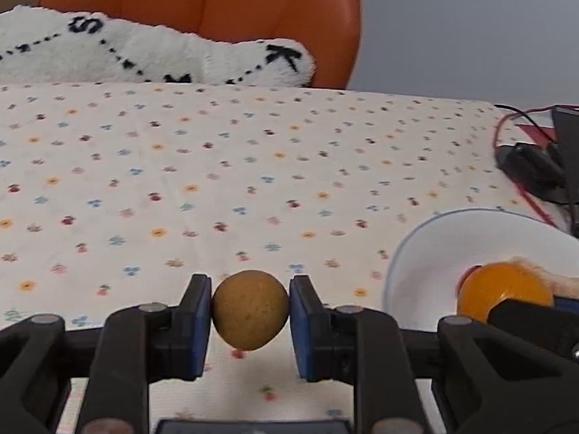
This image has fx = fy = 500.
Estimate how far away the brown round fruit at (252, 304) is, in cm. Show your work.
Actual size ≈ 2.5 cm
Opposite edges: (221, 336), (277, 280)
Size in pixels = √((277 - 221)² + (336 - 280)²) = 79 px
Depth = focal length × actual size / size in pixels = 500 × 2.5 / 79 = 15.8 cm
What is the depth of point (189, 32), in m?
0.743
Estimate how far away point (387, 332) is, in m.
0.096
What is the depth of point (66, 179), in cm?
29.7
